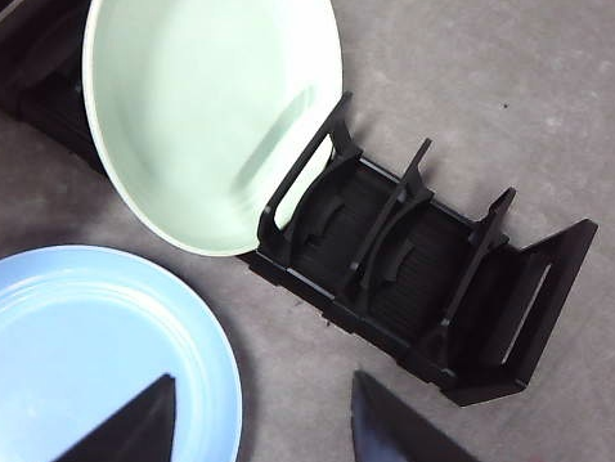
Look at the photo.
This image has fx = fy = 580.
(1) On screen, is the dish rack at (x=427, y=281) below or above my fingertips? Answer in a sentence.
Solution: In the 2D image, the dish rack at (x=427, y=281) is above the fingertips.
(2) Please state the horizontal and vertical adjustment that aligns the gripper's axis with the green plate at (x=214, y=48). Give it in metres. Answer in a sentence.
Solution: To center the green plate at (x=214, y=48) on the tool axis, the gripper moves 0.029 metres to the left and 0.061 metres up.
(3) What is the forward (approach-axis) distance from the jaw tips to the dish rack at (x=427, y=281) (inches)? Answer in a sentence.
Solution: The gripper's remaining advance to be level with the dish rack at (x=427, y=281) is 10.3 inches.
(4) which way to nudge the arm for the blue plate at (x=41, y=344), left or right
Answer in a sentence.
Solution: Relative to the end effector, the blue plate at (x=41, y=344) falls on the left.
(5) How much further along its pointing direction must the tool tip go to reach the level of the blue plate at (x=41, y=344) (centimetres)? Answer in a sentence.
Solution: Only counting the approach direction, the blue plate at (x=41, y=344) is forward of the fingertip plane by 20.5 centimetres.
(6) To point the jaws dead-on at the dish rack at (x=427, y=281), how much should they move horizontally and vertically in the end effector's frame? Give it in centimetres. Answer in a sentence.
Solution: In the gripper's own frame, pointing the fingers straight at the dish rack at (x=427, y=281) calls for a shift of 11.4 centimetres to the right and 9.1 centimetres down.
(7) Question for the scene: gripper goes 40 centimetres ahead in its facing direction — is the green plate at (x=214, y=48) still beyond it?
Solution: no
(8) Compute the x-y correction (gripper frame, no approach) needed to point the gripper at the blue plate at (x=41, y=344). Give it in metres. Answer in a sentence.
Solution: The alignment correction needed for the blue plate at (x=41, y=344) in the gripper frame is 0.134 metres to the left and 0.107 metres down.
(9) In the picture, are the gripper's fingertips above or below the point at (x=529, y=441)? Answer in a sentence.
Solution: The gripper's fingertips appear above the point at (x=529, y=441) in the picture.
